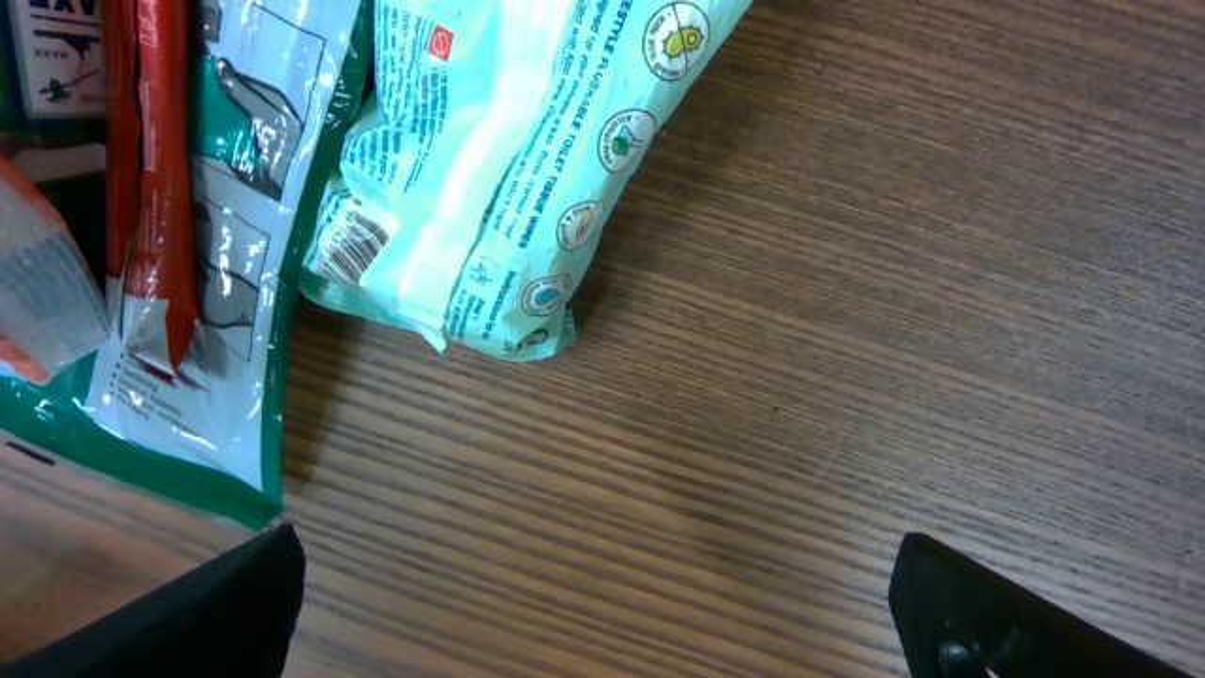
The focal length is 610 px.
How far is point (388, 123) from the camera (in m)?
0.13
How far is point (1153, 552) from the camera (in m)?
0.16
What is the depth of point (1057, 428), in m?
0.15
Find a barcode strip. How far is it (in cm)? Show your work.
Pixel: (349, 253)
Edge pixels: (331, 278), (371, 221)
Size in the image = sqrt((371 - 331)^2 + (278 - 221)^2) = 70 px
True size ≈ 1.7 cm
Distance = focal length * true size / size in the image = 610 * 1.7 / 70 = 14.8 cm
